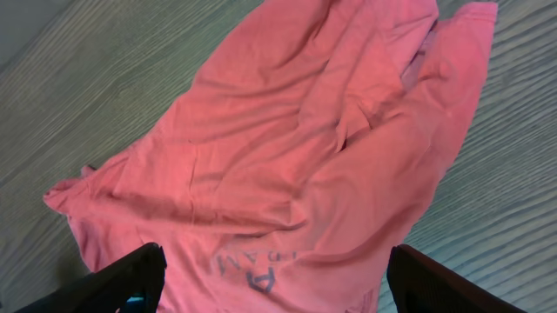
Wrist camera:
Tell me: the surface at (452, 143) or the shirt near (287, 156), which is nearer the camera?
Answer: the surface at (452, 143)
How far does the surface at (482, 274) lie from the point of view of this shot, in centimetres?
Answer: around 28.0 cm
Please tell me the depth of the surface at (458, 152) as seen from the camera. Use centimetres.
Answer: around 28.0 cm
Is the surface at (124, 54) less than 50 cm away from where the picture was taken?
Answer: yes
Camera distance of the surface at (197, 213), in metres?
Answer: around 0.362 m
